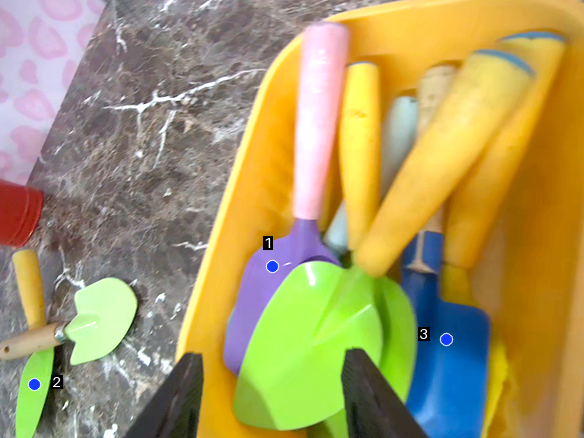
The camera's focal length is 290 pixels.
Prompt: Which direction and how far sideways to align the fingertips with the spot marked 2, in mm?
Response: 261 millimeters left

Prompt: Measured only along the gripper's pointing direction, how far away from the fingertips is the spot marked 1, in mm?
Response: 93 millimeters

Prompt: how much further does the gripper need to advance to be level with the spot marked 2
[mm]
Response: 144 millimeters

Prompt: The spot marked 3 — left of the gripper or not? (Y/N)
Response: N

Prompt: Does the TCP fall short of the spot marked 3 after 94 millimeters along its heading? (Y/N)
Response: N

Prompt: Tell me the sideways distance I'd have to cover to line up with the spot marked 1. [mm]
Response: 3 millimeters right

